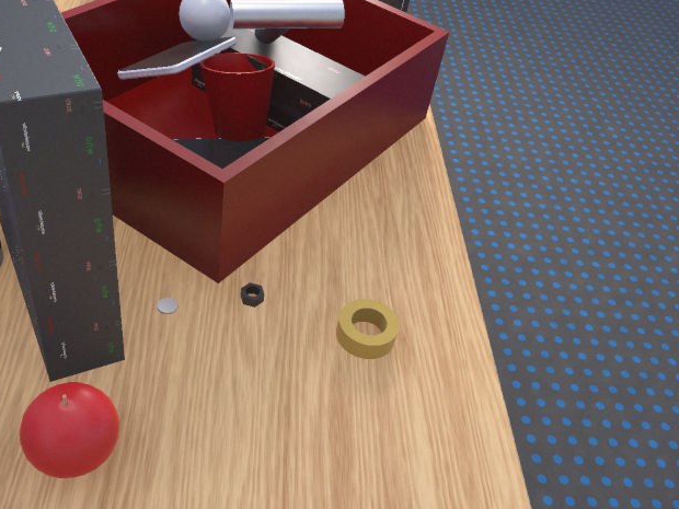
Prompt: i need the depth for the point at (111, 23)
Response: Approx. 791 mm.

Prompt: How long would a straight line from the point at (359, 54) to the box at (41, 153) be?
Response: Approx. 571 mm.

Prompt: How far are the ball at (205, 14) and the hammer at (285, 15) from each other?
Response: Approx. 124 mm.

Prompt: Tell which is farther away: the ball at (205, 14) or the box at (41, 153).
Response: The ball.

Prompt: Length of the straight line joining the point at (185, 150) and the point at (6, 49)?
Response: Approx. 195 mm.

